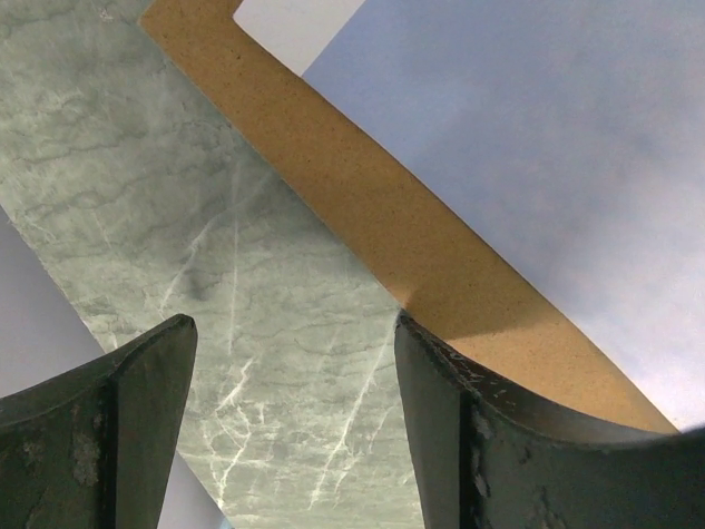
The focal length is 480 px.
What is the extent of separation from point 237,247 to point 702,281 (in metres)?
0.12

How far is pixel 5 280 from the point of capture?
6.08 inches

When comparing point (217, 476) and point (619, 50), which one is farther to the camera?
point (217, 476)

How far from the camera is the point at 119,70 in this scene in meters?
0.11

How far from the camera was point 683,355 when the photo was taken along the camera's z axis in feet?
0.47

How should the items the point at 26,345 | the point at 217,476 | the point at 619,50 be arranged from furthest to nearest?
the point at 217,476
the point at 26,345
the point at 619,50

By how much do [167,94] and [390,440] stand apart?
0.15 metres

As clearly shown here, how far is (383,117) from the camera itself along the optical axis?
0.356 ft

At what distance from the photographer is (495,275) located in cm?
13.3

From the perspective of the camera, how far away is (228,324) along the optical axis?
0.16m

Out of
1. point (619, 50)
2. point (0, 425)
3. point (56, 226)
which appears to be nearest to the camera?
point (0, 425)

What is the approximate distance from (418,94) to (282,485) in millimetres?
203

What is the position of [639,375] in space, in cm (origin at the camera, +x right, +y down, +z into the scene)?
(8.7, 3.4, 15.2)

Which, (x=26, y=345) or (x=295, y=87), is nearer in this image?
(x=295, y=87)

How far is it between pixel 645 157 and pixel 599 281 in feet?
0.12

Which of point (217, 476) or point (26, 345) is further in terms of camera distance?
point (217, 476)

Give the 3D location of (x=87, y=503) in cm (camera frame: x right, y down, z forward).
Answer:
(-4.4, 4.0, 7.5)

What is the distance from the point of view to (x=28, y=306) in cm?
16.3

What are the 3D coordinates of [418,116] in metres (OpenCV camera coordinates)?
(0.014, -0.033, 0.108)

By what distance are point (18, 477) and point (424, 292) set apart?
0.11 metres

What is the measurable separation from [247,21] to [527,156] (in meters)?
0.07

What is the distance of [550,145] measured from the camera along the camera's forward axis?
109mm

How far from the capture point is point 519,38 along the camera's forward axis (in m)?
0.10
